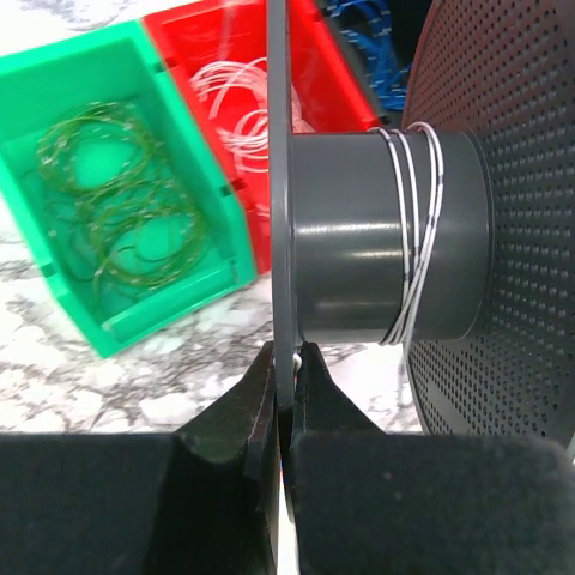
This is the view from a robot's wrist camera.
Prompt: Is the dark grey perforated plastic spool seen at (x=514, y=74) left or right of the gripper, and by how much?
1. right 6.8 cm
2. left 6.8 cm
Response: 1.

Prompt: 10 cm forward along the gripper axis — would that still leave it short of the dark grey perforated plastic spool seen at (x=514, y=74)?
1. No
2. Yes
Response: 1.

